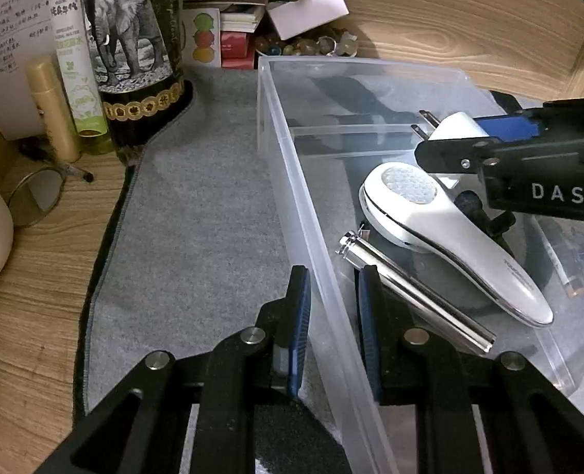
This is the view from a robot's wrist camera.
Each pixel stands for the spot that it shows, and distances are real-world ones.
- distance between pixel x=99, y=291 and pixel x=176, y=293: 5.1 cm
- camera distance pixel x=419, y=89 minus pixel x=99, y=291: 4.7 cm
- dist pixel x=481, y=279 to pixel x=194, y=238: 17.0 cm
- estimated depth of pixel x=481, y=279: 15.4 cm
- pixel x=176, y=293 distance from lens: 16.8 cm
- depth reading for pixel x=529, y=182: 8.8 cm
